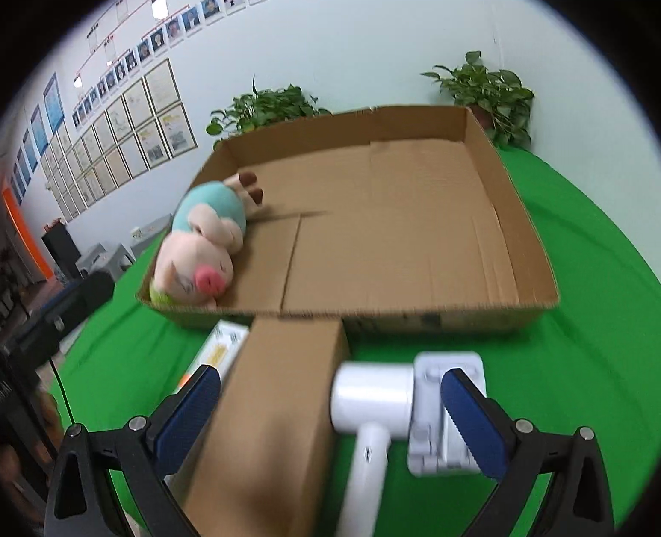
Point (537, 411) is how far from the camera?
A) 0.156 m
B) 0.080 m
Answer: A
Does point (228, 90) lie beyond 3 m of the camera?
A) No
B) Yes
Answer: A
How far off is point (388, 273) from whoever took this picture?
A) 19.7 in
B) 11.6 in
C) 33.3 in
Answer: B
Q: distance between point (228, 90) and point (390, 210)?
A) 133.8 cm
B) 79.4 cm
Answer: A
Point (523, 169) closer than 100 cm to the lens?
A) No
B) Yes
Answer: B
